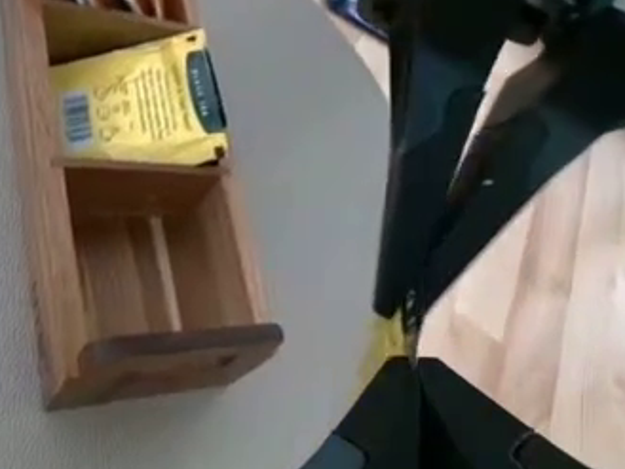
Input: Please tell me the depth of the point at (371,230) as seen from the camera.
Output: roughly 36.5 cm
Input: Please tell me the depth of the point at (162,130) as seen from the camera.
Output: roughly 25.8 cm
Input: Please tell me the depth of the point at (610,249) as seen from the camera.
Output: roughly 49.4 cm
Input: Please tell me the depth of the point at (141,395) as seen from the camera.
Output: roughly 25.0 cm
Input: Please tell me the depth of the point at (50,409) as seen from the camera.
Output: roughly 23.5 cm
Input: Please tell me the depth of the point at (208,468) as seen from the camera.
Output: roughly 25.4 cm
